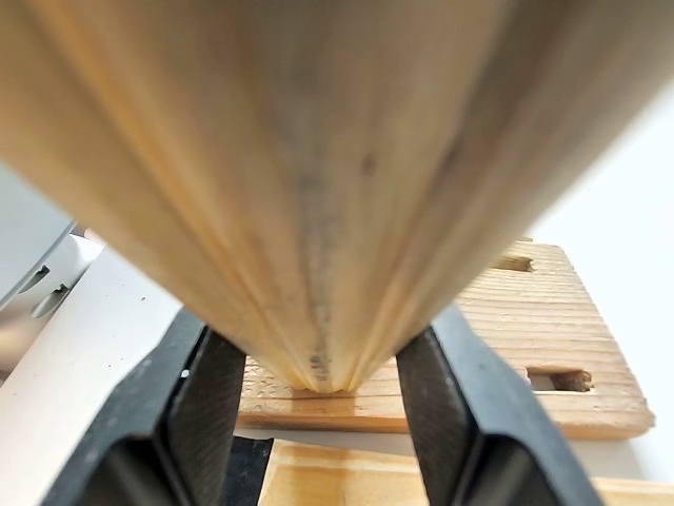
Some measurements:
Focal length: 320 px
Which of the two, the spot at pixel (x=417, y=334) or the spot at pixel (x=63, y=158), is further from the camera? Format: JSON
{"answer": "spot at pixel (x=417, y=334)"}
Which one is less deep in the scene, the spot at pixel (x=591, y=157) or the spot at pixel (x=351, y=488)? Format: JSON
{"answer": "spot at pixel (x=591, y=157)"}
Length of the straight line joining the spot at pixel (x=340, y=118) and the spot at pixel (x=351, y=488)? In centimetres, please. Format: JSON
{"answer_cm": 13.1}
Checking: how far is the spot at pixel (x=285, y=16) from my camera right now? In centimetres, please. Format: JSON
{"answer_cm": 2.9}
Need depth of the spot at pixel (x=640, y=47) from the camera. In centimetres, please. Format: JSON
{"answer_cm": 3.2}
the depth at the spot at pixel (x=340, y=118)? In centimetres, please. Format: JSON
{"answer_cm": 3.4}
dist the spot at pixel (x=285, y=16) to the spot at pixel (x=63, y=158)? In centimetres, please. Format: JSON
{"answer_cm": 3.0}
